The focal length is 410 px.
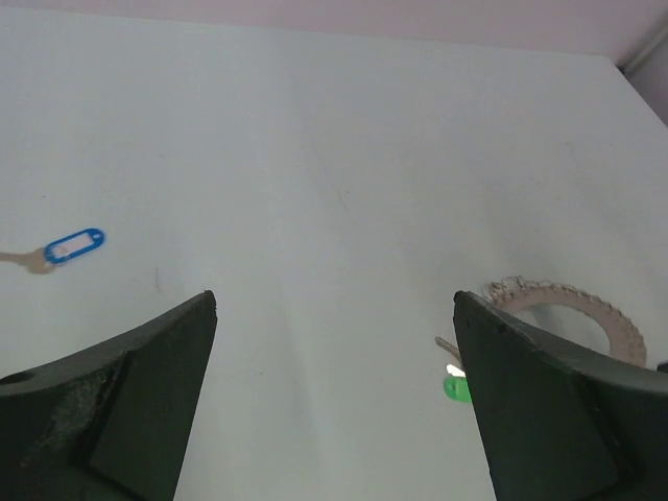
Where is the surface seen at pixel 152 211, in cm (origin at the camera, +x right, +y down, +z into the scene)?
(-18.0, -4.2, 39.6)

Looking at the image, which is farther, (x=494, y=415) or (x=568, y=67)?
(x=568, y=67)

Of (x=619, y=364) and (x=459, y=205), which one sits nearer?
(x=619, y=364)

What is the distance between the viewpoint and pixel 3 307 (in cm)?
32.1

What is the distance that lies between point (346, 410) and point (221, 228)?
0.209m

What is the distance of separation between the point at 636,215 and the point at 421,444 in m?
0.467

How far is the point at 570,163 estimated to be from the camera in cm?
59.5

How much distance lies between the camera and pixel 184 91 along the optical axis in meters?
0.482

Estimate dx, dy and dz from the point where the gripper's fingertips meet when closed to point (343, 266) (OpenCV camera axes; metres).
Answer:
(0.008, -0.005, 0.269)

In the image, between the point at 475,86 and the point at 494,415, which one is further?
the point at 475,86

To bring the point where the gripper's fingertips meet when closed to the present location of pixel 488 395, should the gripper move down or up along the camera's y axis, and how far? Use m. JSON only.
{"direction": "down", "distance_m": 0.023}

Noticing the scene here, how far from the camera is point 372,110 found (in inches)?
21.54

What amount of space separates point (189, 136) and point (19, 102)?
17.0cm

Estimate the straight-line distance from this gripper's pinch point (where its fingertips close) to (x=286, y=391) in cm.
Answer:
22.0

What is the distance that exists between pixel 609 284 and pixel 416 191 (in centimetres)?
25.8

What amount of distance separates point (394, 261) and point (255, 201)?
6.31 inches

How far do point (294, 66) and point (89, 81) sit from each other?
24.9 cm

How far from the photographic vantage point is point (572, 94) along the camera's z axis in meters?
0.692

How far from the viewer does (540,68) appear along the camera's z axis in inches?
27.84

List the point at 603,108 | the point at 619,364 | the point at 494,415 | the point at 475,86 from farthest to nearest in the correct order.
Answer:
the point at 603,108 > the point at 475,86 > the point at 494,415 > the point at 619,364

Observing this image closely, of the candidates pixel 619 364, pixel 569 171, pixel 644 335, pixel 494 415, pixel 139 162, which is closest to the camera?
pixel 619 364

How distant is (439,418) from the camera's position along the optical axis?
361mm

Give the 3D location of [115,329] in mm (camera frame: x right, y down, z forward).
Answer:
(-183, 62, 334)

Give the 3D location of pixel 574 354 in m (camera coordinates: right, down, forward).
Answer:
(0.052, 0.022, 0.089)

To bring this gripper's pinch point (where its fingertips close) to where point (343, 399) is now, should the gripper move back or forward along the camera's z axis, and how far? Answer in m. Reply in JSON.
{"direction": "forward", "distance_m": 0.201}

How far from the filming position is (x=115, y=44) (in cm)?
49.2

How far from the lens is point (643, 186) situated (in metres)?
0.610
